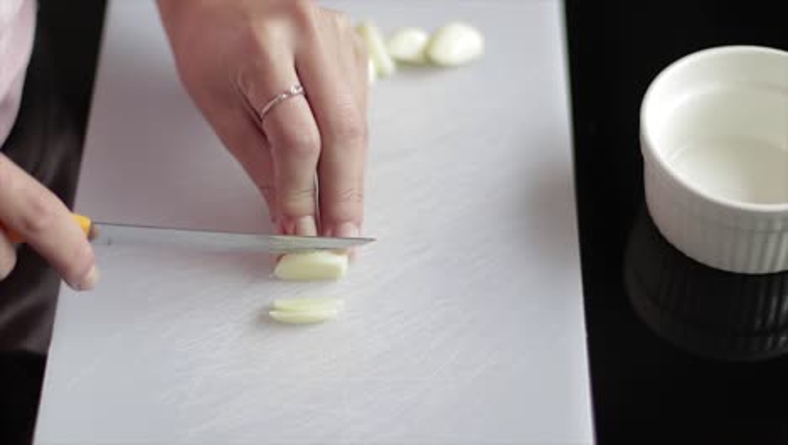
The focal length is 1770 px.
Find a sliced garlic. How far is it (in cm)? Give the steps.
Pixel: (312, 265)
Edge pixels: (275, 268), (347, 262)
Size in the image = sqrt((347 - 275)**2 + (268 - 262)**2) = 72 px
Real size ~ 2.7 cm
Distance = focal length * real size / size in the image = 1770 * 2.7 / 72 = 66.4 cm
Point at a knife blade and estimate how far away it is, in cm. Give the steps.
Pixel: (214, 240)
Edge pixels: (93, 230), (372, 240)
Size in the image = sqrt((372 - 93)**2 + (240 - 230)**2) = 279 px
Real size ~ 10.4 cm
Distance = focal length * real size / size in the image = 1770 * 10.4 / 279 = 66.0 cm
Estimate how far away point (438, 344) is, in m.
0.655
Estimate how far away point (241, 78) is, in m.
0.650
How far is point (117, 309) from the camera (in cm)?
67.4
